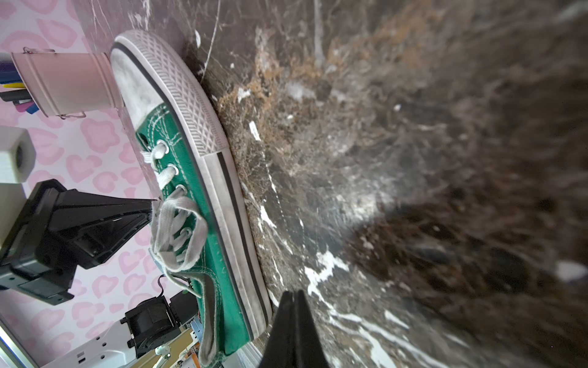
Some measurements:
the shoe L/R of the gripper ... left
the shoe depth along approach from the gripper tips (inches) ... 2.7
